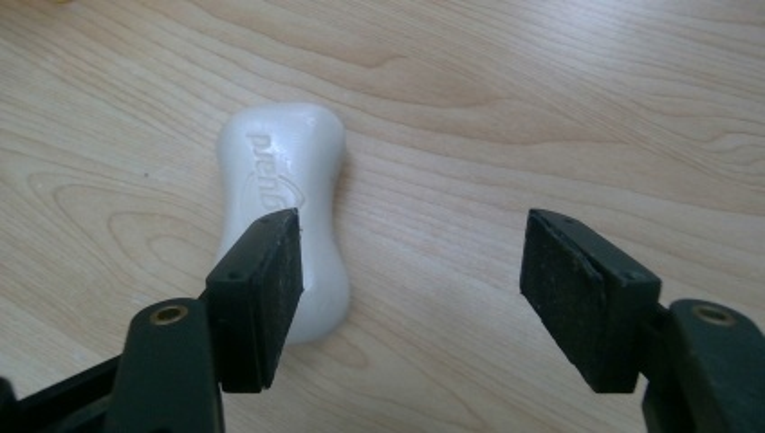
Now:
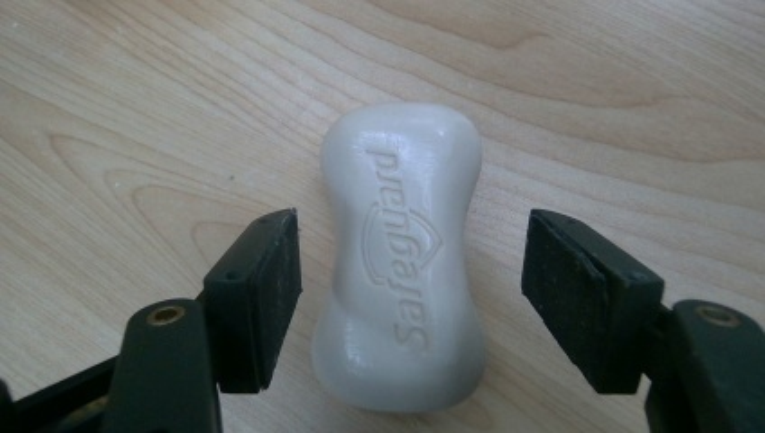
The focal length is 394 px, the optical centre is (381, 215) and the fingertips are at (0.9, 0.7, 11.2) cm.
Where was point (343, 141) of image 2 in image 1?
[229, 129]
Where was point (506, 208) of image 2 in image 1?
[375, 186]
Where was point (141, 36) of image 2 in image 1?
[70, 65]
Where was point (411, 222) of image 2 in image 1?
[279, 185]
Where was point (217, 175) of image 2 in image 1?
[133, 174]
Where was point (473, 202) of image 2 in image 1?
[348, 182]
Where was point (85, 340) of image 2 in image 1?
[13, 333]
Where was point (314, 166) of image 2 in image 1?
[216, 161]
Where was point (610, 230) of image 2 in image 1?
[458, 198]
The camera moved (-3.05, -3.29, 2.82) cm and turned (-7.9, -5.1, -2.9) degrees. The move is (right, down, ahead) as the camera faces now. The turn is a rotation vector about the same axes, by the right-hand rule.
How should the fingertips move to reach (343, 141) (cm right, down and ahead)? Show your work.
Match in image 1: (229, 129)
Lens distortion: small
Corrected for the turn = (229, 129) rotated by (7.9, 5.1, 2.9) degrees = (269, 67)
Parallax in x = 269 - 343 = -74 px
Pixels from centre = 269 - 381 = -112 px
Depth = (focal length × move right - pixels from centre × move ahead) / parallax = (394 × (-3.05) - (-112) × 2.82) / (-74) = (-1201.7 - (-315.84)) / (-74) = -885.86 / (-74) = 12.0 cm
Right of the camera = (x - centre x) × depth / focal length = (343 - 381) × 12.0 / 394 = -1.2 cm
Down from the camera = (y - centre y) × depth / focal length = (141 - 215) × 12.0 / 394 = -2.3 cm
Offset = (right, down, depth) - fingertips = (-1.2, -2.3, 12.0) - (0.9, 0.7, 11.2) = (-2.1, -3.0, 0.8) cm
Would closing now pinch that exact spot? no
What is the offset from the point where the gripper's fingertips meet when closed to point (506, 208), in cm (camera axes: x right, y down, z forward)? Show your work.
Match in image 1: (375, 186)
Lens distortion: small
Corrected for the turn = (375, 186) rotated by (7.9, 5.1, 2.9) degrees = (413, 131)
Parallax in x = 413 - 506 = -93 px
Pixels from centre = 413 - 381 = 32 px
Depth = (focal length × move right - pixels from centre × move ahead) / parallax = (394 × (-3.05) - 32 × 2.82) / (-93) = (-1201.7 - 90.24) / (-93) = -1291.94 / (-93) = 13.9 cm
Right of the camera = (x - centre x) × depth / focal length = (506 - 381) × 13.9 / 394 = 4.4 cm
Down from the camera = (y - centre y) × depth / focal length = (208 - 215) × 13.9 / 394 = -0.2 cm
Offset = (right, down, depth) - fingertips = (4.4, -0.2, 13.9) - (0.9, 0.7, 11.2) = (3.5, -0.9, 2.7) cm
Would closing now pinch that exact spot? no
